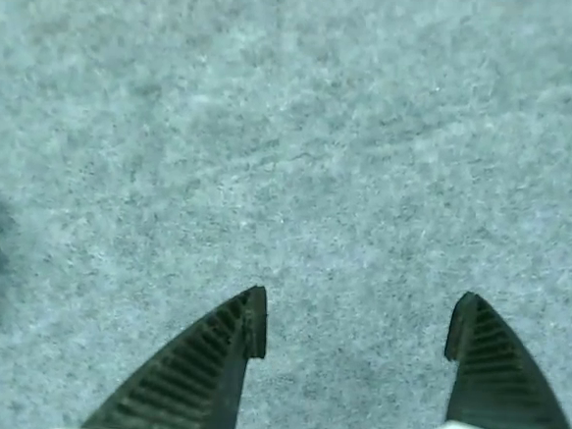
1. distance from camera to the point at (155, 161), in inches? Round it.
Around 7 inches.
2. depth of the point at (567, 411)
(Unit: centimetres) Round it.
18 centimetres.
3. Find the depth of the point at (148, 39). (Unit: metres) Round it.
It's about 0.15 metres away.
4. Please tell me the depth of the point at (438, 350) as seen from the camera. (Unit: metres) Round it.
Approximately 0.18 metres.
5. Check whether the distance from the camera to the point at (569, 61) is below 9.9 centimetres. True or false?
false
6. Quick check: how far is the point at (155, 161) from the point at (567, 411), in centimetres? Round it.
It's about 20 centimetres.
